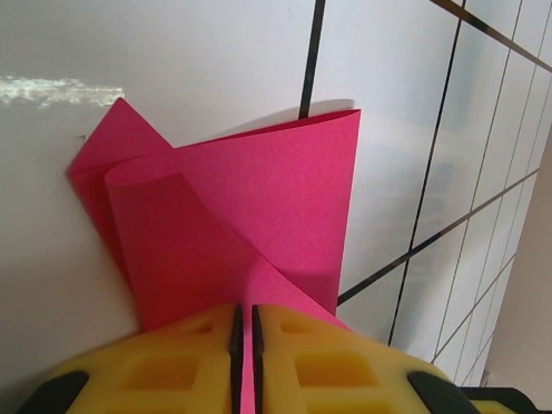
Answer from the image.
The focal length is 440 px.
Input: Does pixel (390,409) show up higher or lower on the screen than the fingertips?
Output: lower
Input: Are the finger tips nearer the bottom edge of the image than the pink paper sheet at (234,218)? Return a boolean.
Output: true
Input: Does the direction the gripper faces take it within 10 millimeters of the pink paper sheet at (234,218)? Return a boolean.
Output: false
